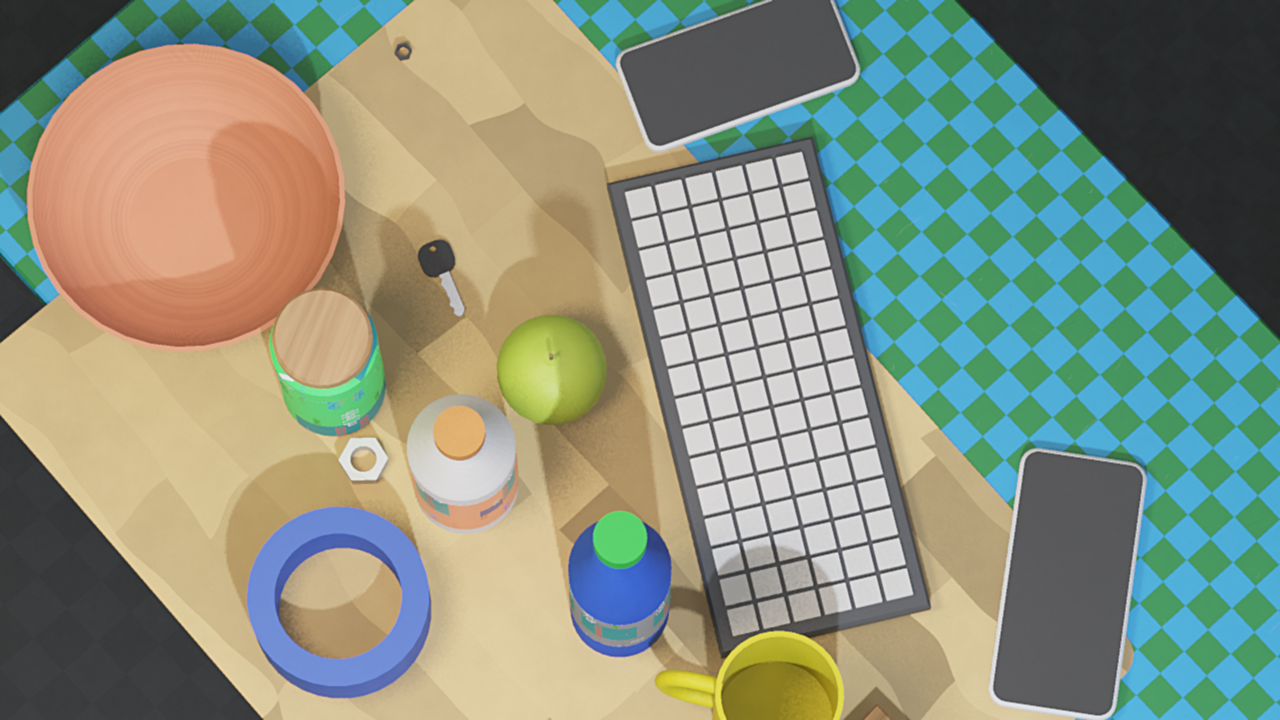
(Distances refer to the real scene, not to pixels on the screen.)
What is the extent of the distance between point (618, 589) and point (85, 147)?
18.29 inches

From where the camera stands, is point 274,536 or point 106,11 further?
point 106,11

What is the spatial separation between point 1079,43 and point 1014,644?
1.025m

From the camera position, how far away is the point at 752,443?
3.167 meters

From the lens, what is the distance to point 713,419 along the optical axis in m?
3.170

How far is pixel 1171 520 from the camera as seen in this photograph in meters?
3.173

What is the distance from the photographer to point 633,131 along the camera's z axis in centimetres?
322.4

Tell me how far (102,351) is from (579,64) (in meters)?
0.343

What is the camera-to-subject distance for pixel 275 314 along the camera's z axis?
315.1 centimetres

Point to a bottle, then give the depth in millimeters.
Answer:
(619,585), 2985 millimeters

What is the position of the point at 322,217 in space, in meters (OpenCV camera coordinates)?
(-0.193, -0.086, 3.177)

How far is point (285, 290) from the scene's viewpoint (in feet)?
10.406

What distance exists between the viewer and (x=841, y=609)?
314.2cm

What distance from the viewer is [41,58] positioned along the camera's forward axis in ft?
13.348

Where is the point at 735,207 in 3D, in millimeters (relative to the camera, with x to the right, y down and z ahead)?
(58, -93, 3196)

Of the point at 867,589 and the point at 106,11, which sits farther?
the point at 106,11

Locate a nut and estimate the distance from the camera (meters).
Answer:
(358, 447), 3.168 meters

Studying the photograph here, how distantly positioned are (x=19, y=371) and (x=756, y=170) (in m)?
0.466
